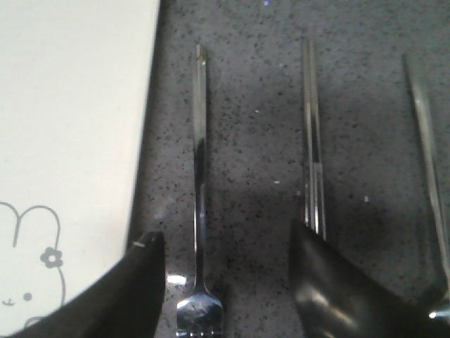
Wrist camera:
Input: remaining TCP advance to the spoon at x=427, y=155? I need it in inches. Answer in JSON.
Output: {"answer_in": 3.8}
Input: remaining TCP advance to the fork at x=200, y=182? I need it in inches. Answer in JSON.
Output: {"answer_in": 3.3}
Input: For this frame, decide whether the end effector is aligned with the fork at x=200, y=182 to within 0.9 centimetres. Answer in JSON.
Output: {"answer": false}
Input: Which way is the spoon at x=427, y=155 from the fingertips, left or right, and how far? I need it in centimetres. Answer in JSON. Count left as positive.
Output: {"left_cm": -11.7}
